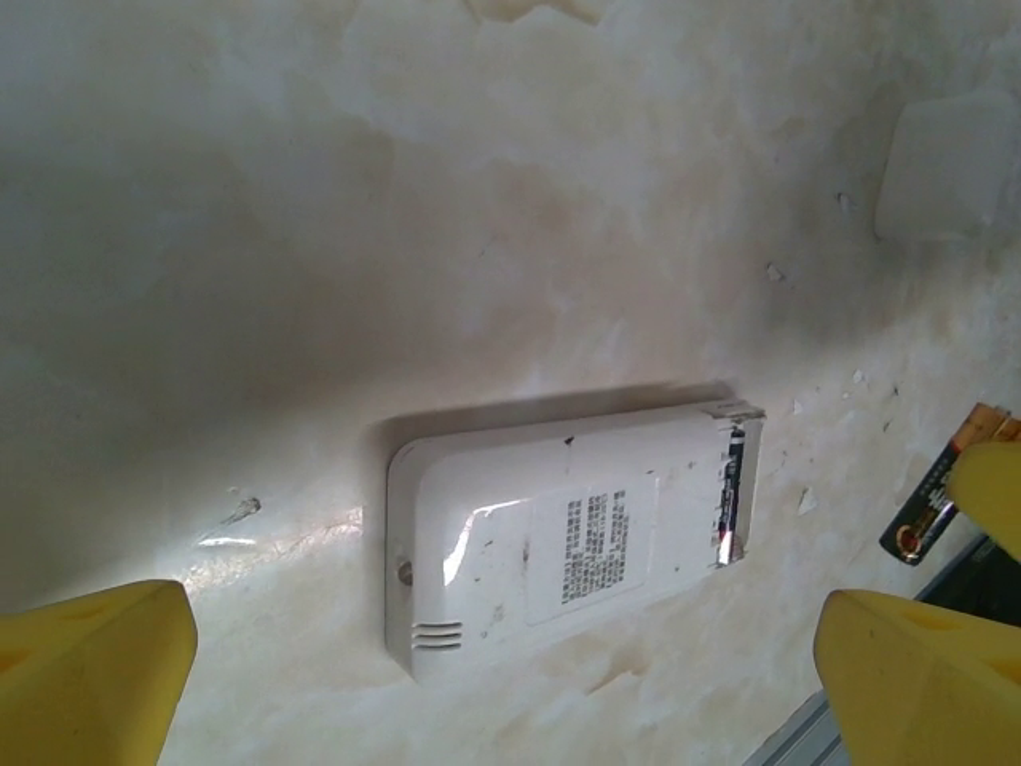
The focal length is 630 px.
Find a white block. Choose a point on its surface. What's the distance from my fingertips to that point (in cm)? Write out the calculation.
Where the fingertips would meet: at (505, 617), depth ~ 9.4 cm
White block: at (951, 152), depth ~ 22.8 cm
Ahead = object depth - fingertip depth = 22.8 - 9.4 = 13.4 cm
Right of the fingertips ~ 16.5 cm
Down from the fingertips ~ -12.1 cm
Total distance = sqrt(ahead**2 + right**2 + down**2) = sqrt(13.4**2 + 16.5**2 + (-12.1)**2) = 24.5 cm
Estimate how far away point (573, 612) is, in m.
0.150
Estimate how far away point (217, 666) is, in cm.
11.8
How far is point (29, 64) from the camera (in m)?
0.089
